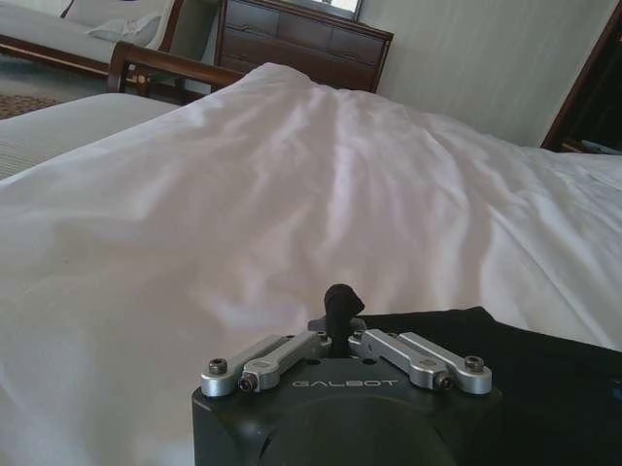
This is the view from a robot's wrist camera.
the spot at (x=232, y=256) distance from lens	280 mm
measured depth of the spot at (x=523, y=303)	325 mm
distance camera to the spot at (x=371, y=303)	288 mm
